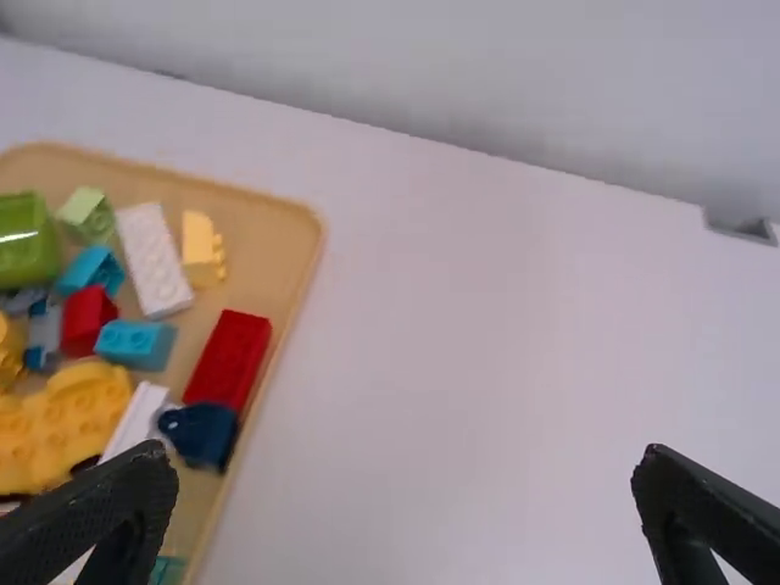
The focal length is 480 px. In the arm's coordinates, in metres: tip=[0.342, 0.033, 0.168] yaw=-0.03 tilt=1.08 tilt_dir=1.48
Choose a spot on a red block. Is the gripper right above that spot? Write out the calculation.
Red block: at (230, 356)
Where the gripper would land: (362, 575)
Gap right in the image ≈ -0.085 m
Gap up in the image ≈ 0.112 m
Image right, in the arm's axes = (cos(yaw), sin(yaw)) = (cos(-0.03), sin(-0.03)) = (1.000, -0.030)
Image up, in the arm's axes = (-sin(yaw), cos(yaw)) = (0.030, 1.000)
Move = gap right × image right + gap up × image up = -0.085 × (1.000, -0.030) + 0.112 × (0.030, 1.000) = (-0.082, 0.115) m
New position = tip + move = (0.342, 0.033) + (-0.082, 0.115) = (0.260, 0.148) m
Length of the move = √((-0.082)² + 0.115²) = 0.141 m
Lined up (within 0.02 m)? 0.141 ≥ 0.02, so no
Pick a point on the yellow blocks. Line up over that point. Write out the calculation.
Yellow blocks: at (73, 419)
Where the gripper would land: (362, 575)
Gap right in the image ≈ -0.163 m
Gap up in the image ≈ 0.070 m
Image right, in the arm's axes = (cos(yaw), sin(yaw)) = (cos(-0.03), sin(-0.03)) = (1.000, -0.030)
Image up, in the arm's axes = (-sin(yaw), cos(yaw)) = (0.030, 1.000)
Move = gap right × image right + gap up × image up = -0.163 × (1.000, -0.030) + 0.070 × (0.030, 1.000) = (-0.161, 0.075) m
New position = tip + move = (0.342, 0.033) + (-0.161, 0.075) = (0.181, 0.108) m
Length of the move = √((-0.161)² + 0.075²) = 0.178 m
Lined up before moving (within 0.02 m)? 0.178 ≥ 0.02, so no
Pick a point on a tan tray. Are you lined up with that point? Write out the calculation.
Tan tray: at (266, 226)
Where the gripper would land: (362, 575)
Gap right in the image ≈ -0.085 m
Gap up in the image ≈ 0.237 m
Image right, in the arm's axes = (cos(yaw), sin(yaw)) = (cos(-0.03), sin(-0.03)) = (1.000, -0.030)
Image up, in the arm's axes = (-sin(yaw), cos(yaw)) = (0.030, 1.000)
Move = gap right × image right + gap up × image up = -0.085 × (1.000, -0.030) + 0.237 × (0.030, 1.000) = (-0.078, 0.240) m
New position = tip + move = (0.342, 0.033) + (-0.078, 0.240) = (0.264, 0.273) m
Length of the move = √((-0.078)² + 0.240²) = 0.252 m
Lined up (within 0.02 m)? 0.252 ≥ 0.02, so no
